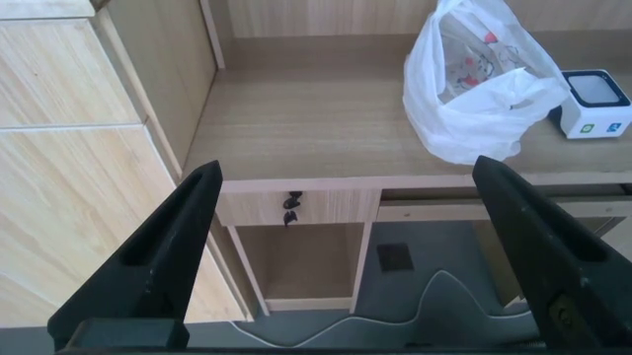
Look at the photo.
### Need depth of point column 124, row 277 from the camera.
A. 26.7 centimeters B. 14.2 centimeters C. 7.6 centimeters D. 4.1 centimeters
C.

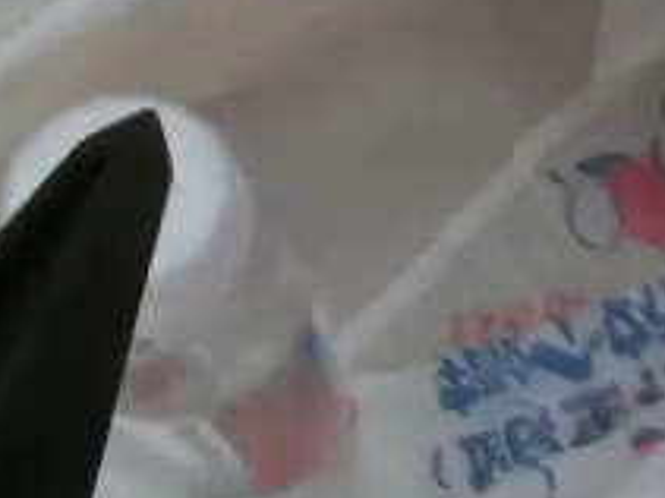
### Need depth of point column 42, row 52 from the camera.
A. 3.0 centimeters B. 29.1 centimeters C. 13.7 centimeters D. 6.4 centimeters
B.

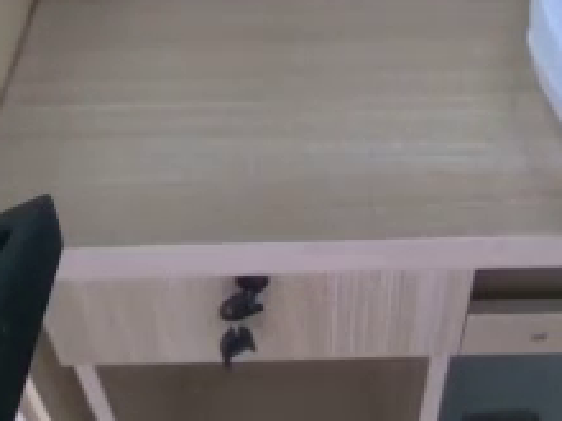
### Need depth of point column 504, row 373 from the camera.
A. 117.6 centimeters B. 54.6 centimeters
A.

